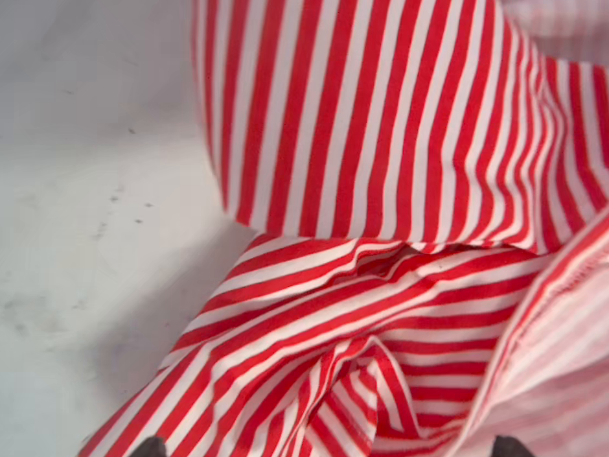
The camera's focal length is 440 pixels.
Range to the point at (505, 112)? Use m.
0.135

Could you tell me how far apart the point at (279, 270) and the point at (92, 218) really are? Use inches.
3.2

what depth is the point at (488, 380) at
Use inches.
6.0

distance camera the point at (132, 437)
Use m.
0.159

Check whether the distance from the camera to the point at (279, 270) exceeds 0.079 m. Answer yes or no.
Yes.

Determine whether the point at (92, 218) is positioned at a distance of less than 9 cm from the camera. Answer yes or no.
No.

